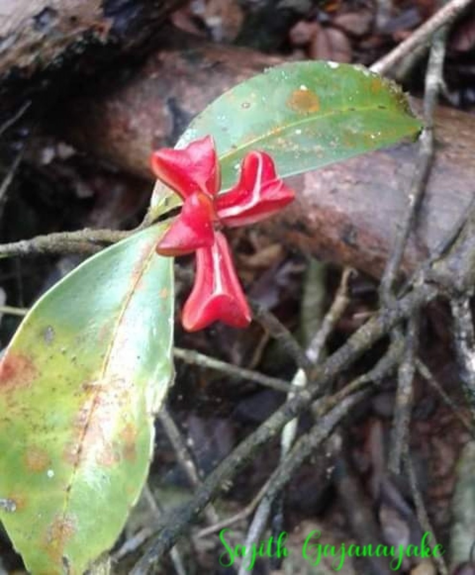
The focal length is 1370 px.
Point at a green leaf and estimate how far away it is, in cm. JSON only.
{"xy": [301, 119], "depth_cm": 42.2}
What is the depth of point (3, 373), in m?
0.382
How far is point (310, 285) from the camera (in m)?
0.571
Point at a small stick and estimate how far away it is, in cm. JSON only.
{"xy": [422, 161], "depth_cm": 46.9}
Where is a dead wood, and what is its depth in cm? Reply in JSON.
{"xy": [323, 196], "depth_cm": 49.4}
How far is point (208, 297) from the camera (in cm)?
35.9
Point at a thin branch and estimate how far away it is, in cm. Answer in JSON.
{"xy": [295, 390], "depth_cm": 47.1}
